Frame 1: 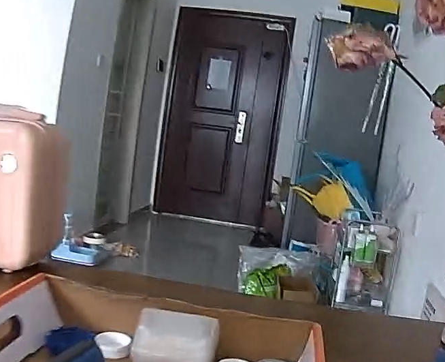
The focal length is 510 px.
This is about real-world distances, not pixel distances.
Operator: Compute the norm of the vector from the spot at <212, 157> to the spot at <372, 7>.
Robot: 2.36 m.
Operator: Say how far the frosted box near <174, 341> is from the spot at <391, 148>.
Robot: 2.52 m.
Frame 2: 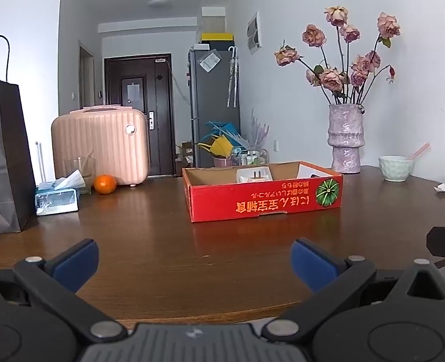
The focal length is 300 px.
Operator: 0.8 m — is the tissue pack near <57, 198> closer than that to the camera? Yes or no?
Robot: Yes.
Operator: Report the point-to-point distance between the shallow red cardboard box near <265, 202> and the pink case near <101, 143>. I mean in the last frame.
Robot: 0.53 m.
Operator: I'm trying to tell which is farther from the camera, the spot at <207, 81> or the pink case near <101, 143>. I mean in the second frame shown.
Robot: The spot at <207, 81>.
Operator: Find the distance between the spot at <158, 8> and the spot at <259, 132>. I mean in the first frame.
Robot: 1.54 m.
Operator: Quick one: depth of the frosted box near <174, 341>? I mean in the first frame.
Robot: 0.50 m.
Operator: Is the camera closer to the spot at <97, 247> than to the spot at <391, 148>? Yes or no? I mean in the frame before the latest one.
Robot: No.
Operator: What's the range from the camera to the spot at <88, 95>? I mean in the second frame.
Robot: 4.00 m.
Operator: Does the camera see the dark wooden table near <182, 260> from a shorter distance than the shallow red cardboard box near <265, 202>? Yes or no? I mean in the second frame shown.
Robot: Yes.
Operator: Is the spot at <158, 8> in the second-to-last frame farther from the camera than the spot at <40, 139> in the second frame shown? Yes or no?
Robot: Yes.
